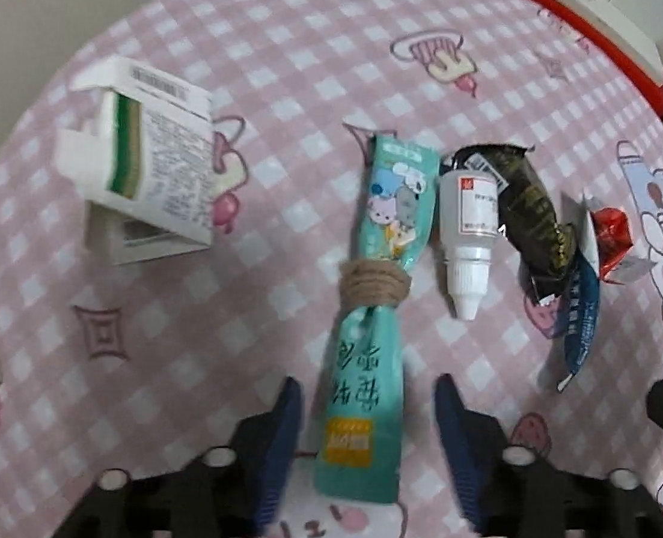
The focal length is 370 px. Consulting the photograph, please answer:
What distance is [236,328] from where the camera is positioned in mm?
137

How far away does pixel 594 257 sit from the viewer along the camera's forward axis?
0.473 feet

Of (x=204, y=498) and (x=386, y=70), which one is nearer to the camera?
(x=204, y=498)

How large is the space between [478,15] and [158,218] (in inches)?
9.29

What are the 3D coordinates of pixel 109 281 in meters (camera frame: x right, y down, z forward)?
(-0.092, 0.004, 0.133)

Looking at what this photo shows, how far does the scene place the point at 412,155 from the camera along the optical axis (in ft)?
0.487

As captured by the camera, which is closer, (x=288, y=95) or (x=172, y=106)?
(x=172, y=106)

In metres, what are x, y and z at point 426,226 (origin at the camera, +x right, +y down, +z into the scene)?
(0.038, -0.017, 0.144)

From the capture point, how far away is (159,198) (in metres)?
0.108

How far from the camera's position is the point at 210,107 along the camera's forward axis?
15.2 centimetres

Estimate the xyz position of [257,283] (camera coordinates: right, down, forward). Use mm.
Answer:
(-29, 5, 141)

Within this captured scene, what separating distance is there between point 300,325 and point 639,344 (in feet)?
0.642

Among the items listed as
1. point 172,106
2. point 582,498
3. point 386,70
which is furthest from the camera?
point 386,70

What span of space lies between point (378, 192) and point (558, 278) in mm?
90

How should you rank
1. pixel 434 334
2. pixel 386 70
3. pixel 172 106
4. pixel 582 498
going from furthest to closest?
pixel 386 70 → pixel 434 334 → pixel 172 106 → pixel 582 498

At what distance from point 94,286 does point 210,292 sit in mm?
53

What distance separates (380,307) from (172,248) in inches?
3.31

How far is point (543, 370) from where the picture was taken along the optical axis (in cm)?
14.8

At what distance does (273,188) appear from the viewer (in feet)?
0.493

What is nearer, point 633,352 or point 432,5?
point 633,352

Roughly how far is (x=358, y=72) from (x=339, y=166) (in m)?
0.058

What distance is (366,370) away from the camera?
117mm

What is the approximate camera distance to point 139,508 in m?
0.062
